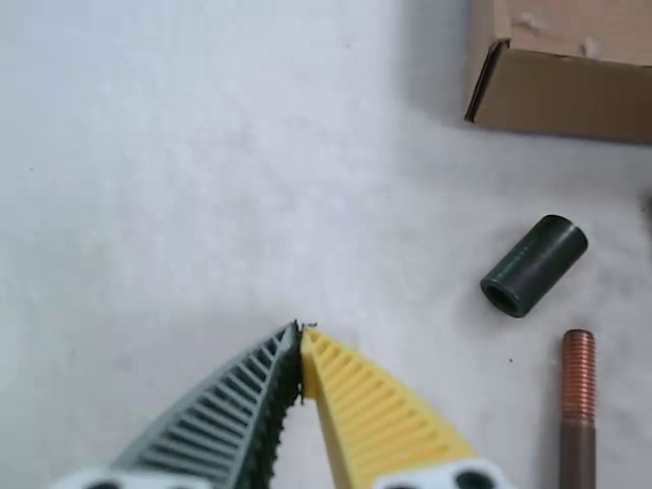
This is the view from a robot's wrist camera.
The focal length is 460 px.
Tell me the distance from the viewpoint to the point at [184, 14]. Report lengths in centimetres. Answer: 22.1
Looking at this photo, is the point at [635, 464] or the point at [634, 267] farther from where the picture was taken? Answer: point at [634, 267]
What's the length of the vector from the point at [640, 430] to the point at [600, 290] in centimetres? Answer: 4.5
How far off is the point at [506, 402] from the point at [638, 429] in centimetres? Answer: 4.0
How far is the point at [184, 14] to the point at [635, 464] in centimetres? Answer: 25.3
